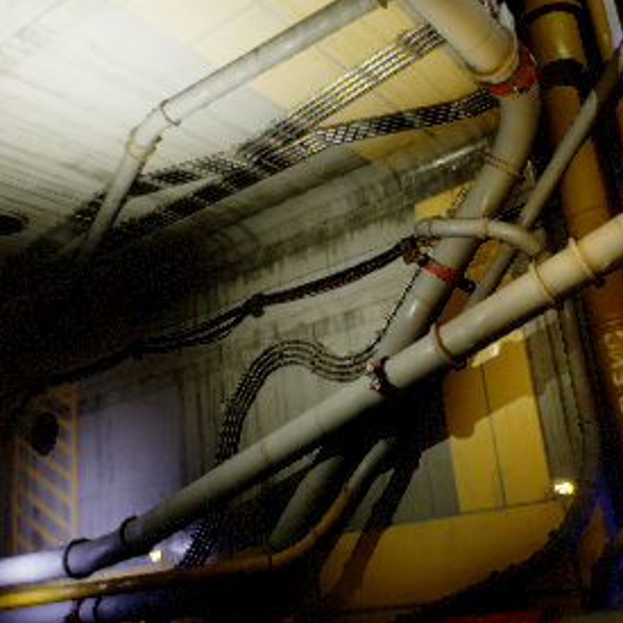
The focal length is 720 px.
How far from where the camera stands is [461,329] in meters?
8.41

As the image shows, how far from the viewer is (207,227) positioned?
12.5 metres

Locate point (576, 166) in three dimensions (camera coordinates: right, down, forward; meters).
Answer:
(3.40, -1.85, 8.83)

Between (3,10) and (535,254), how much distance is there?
20.5 ft

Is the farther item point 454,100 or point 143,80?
point 454,100

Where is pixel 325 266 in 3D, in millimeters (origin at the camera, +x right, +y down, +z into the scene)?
(289, -721, 11578)

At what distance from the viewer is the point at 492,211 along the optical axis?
9.15 m

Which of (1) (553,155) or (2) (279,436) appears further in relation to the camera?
(2) (279,436)

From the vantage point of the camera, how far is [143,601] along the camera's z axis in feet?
38.4

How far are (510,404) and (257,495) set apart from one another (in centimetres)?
453

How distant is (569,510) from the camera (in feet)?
26.6

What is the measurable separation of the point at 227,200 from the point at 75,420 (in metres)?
6.00

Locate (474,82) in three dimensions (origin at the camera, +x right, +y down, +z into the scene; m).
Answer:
(2.12, -2.92, 9.06)

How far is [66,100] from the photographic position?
9006 mm

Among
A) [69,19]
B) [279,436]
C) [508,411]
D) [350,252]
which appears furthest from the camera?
[350,252]

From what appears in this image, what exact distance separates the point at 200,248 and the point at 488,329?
6.46 m

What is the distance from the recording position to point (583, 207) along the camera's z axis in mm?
8672

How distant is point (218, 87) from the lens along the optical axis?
8474 mm

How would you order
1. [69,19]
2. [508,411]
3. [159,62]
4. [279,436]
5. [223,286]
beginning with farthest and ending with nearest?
[223,286], [279,436], [508,411], [159,62], [69,19]

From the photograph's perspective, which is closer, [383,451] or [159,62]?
[159,62]

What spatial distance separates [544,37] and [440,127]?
6.02 ft

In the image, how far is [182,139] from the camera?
992 centimetres

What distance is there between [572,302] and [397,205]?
10.9 ft
